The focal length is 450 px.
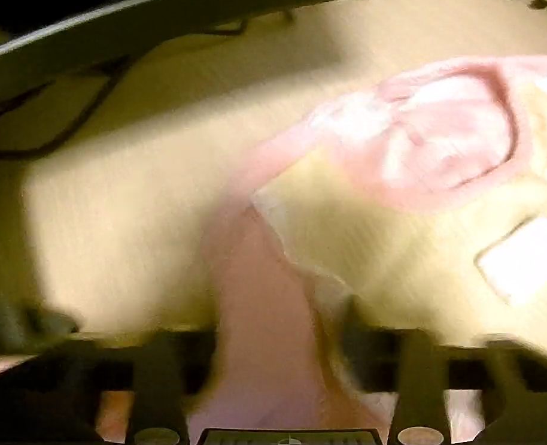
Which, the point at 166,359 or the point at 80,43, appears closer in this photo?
the point at 166,359

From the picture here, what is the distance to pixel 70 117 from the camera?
241 millimetres

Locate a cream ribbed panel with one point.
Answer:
(436, 248)

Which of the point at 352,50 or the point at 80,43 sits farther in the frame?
the point at 352,50

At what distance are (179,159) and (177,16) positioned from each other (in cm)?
10.0

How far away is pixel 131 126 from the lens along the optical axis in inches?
9.35

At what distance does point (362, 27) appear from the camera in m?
0.291

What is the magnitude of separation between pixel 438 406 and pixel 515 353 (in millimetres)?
27

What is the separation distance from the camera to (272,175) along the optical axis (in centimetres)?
21.0

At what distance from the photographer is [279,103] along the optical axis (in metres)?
0.245

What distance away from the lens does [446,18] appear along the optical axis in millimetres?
300

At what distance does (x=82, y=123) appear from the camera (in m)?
0.239

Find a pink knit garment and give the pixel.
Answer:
(441, 139)

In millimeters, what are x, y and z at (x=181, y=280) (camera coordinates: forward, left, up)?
(186, 39, -25)

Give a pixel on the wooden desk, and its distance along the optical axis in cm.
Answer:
[143, 176], 21.8 cm

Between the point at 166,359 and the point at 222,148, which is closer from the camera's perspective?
the point at 166,359

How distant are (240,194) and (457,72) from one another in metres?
0.149

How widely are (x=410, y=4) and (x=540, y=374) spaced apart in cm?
31.7

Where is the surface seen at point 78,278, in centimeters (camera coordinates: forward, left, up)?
(18.6, 8.8, -2.6)

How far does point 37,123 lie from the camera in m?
0.238
